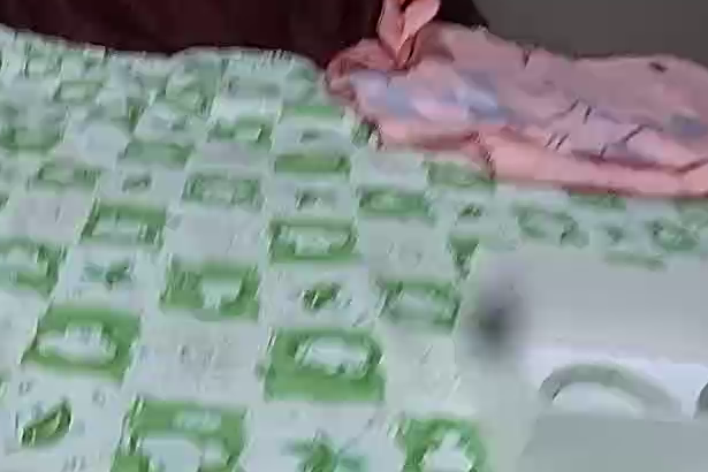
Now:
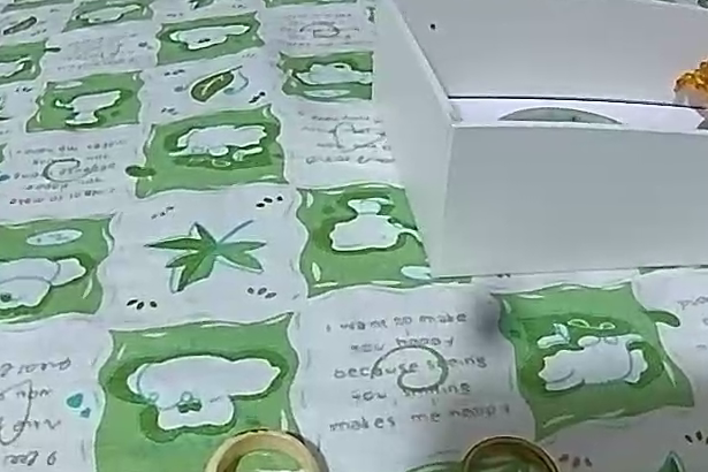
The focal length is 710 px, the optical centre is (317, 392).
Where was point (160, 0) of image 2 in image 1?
[267, 188]
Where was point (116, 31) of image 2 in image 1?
[231, 215]
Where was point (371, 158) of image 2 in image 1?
[450, 393]
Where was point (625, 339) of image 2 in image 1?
out of view
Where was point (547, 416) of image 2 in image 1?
out of view
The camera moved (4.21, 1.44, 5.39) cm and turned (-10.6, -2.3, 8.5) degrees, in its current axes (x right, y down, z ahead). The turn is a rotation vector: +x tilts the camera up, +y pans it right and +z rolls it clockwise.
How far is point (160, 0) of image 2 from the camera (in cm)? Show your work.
In image 1: (267, 188)
Lens distortion: too large to triangulate
Depth ≈ 30.5 cm
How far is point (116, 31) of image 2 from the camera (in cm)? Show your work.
In image 1: (231, 215)
Lens distortion: too large to triangulate
Depth ≈ 28.5 cm
